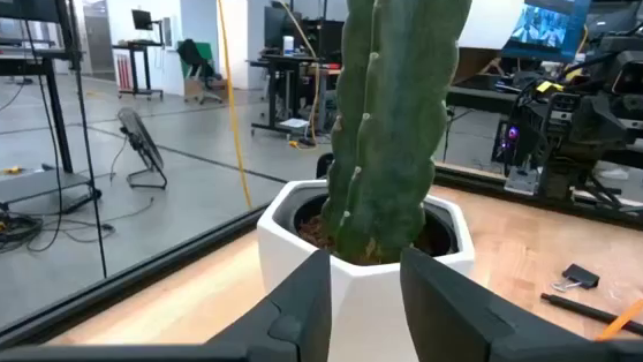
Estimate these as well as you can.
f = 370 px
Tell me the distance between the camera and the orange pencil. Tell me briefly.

Estimated at 13.8 inches.

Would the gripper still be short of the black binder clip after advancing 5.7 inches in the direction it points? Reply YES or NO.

YES.

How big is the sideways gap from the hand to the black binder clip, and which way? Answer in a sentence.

My estimate is 11.4 inches to the right.

